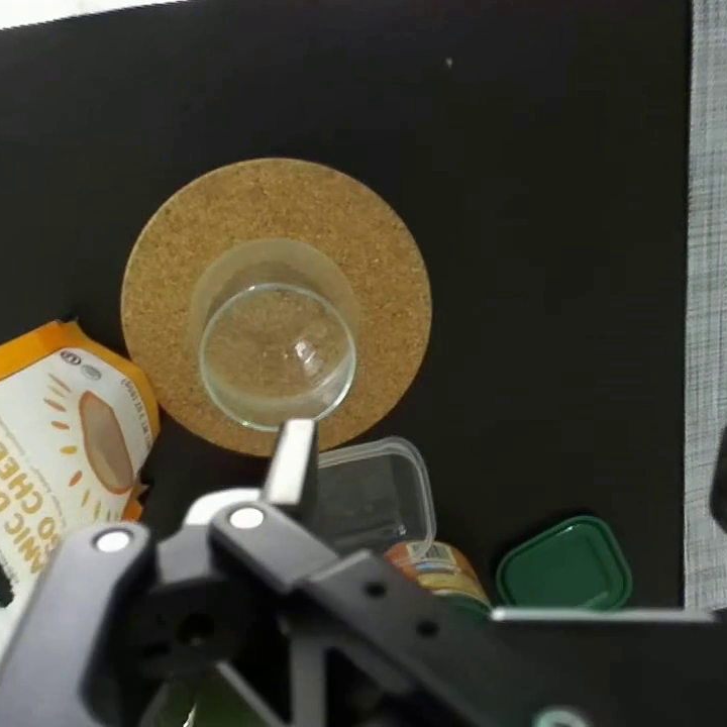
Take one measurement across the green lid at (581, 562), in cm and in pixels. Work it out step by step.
Real size ~ 9.3 cm
Opposite edges: (503, 558), (626, 565)
Size in the image = sqrt((626 - 503)**2 + (565 - 558)**2) = 123 px
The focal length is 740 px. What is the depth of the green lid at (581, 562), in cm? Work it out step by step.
Distance = focal length * real size / size in the image = 740 * 9.3 / 123 = 56.0 cm
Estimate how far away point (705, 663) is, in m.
0.09
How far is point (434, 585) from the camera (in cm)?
45.7
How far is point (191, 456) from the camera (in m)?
0.46
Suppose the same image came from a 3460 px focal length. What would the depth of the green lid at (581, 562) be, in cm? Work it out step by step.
Distance = focal length * real size / size in the image = 3460 * 9.3 / 123 = 261.6 cm
